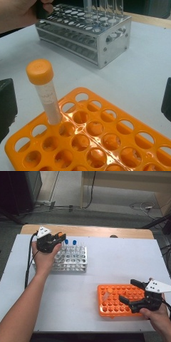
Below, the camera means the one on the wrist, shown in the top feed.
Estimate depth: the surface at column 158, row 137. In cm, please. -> 15.4
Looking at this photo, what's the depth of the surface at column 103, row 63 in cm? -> 31.5
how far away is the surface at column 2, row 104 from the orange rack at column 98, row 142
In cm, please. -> 10.9
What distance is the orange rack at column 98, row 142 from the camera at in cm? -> 15.7
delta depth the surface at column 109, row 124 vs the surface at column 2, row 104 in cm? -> 9.5
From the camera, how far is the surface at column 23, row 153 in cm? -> 15.5
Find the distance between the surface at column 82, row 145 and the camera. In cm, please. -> 16.3
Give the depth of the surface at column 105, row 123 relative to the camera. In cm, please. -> 17.0
